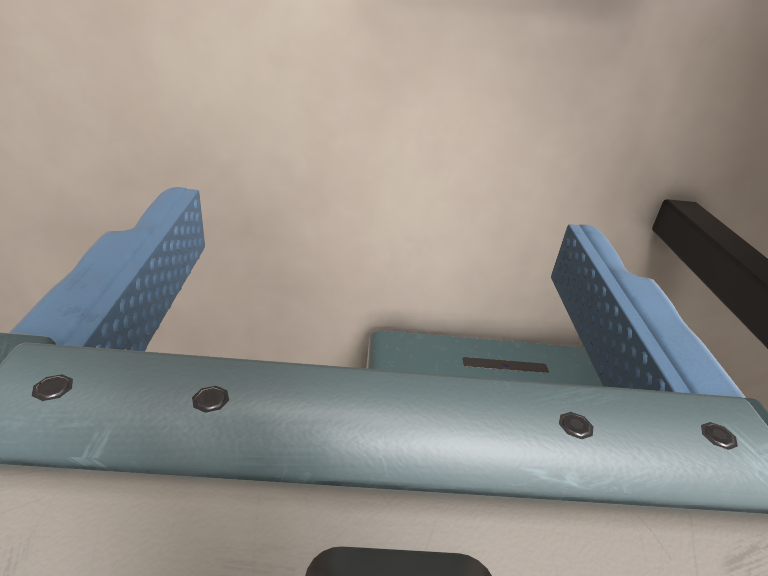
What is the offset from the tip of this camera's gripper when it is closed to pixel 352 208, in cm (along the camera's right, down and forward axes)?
(-4.9, -10.7, 65.0)

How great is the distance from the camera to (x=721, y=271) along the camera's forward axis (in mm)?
654

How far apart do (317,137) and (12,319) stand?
0.654 meters

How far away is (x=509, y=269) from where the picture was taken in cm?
86.9

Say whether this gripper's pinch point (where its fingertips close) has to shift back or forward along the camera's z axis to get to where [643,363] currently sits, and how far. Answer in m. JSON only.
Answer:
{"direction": "back", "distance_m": 0.052}

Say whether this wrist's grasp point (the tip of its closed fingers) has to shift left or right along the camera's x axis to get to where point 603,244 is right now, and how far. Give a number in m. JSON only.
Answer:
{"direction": "right", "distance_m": 0.063}

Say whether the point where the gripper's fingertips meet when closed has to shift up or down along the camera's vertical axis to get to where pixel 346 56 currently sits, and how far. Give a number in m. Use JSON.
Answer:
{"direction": "up", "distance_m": 0.292}

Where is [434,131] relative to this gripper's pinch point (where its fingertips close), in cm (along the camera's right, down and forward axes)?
(7.2, -20.8, 58.6)

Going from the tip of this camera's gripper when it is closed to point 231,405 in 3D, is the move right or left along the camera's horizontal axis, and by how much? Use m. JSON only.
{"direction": "left", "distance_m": 0.020}

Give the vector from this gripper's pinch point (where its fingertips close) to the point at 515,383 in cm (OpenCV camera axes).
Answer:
(2.0, 3.1, -8.4)

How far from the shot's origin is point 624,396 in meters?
0.079

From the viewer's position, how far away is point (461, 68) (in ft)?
2.310

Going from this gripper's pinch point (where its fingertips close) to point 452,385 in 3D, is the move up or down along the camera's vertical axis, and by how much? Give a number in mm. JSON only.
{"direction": "down", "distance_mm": 31}

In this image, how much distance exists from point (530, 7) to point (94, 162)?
0.650 metres

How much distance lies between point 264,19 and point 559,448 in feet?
2.395

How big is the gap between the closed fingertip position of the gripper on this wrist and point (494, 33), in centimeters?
62.3

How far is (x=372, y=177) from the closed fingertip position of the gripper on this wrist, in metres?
0.641

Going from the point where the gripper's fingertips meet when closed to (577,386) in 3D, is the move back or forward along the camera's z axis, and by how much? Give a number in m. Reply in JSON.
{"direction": "back", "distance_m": 0.083}

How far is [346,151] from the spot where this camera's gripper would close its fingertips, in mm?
632

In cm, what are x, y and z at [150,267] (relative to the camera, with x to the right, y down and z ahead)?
(-5.5, -0.5, 12.3)
